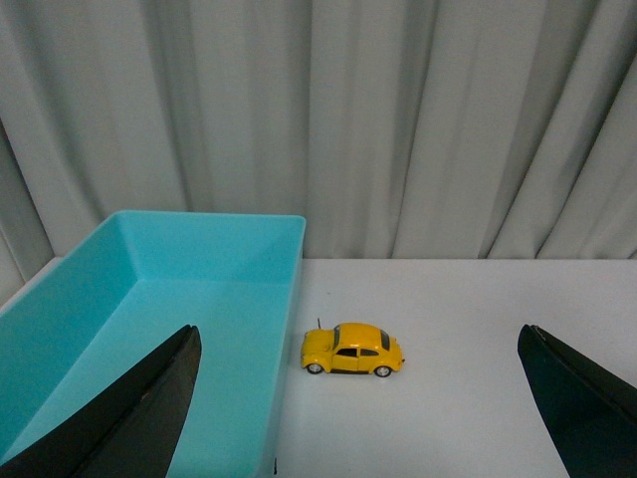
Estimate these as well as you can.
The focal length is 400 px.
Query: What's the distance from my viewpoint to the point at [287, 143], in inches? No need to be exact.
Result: It's about 20 in away.
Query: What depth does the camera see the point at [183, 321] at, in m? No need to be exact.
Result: Depth: 0.47 m.
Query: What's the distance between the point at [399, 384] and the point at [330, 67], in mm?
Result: Around 347 mm.
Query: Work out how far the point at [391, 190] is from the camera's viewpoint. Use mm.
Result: 534 mm or so.
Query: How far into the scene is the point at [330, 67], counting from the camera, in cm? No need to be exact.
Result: That's 44 cm.
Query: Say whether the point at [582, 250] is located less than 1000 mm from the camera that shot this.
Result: yes
